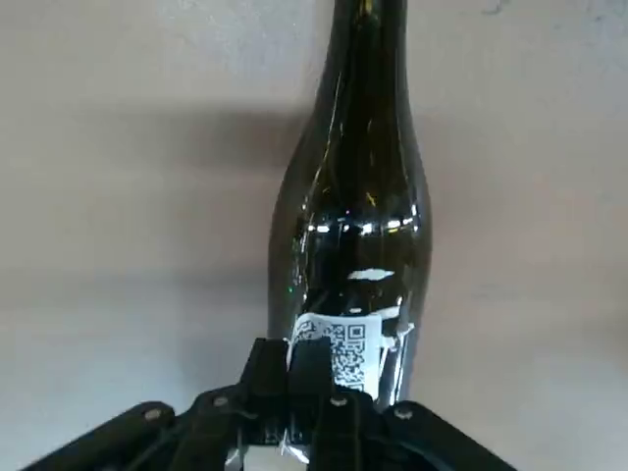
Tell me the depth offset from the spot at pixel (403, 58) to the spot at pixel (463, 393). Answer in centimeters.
11.7cm
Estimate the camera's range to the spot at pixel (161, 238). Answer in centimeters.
23.3cm
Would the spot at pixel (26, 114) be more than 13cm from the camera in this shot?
yep
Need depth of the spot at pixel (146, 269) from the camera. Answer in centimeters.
24.0cm
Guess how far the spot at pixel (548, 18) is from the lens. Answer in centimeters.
20.5cm
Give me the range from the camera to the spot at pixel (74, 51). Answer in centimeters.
18.8cm
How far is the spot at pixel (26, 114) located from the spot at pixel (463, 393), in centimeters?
35.6cm
